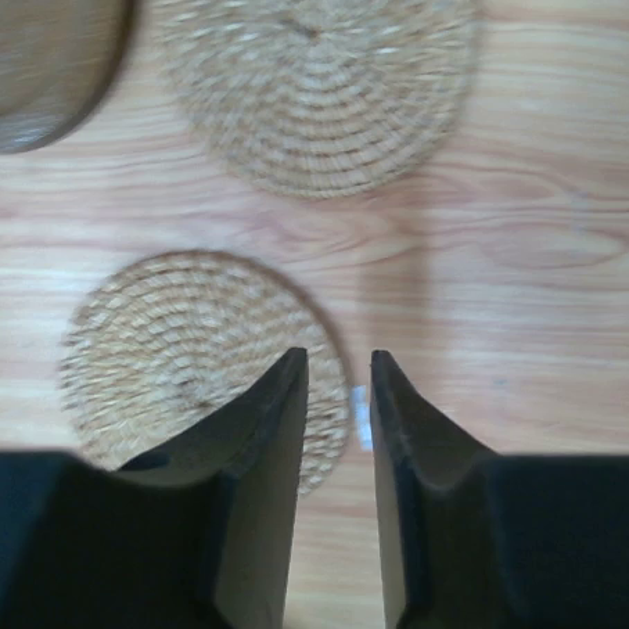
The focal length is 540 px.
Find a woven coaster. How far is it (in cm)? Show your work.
Position in the image: (193, 345)
Endpoints: (64, 348), (349, 385)
Size in pixels = sqrt((349 - 64)^2 + (385 - 348)^2) = 287 px
True size ≈ 10.8 cm
Distance from the camera = focal length * true size / size in pixels = 540 * 10.8 / 287 = 20.3 cm
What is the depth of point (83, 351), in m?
0.20
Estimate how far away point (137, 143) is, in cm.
17.9
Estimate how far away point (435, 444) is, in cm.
8.4
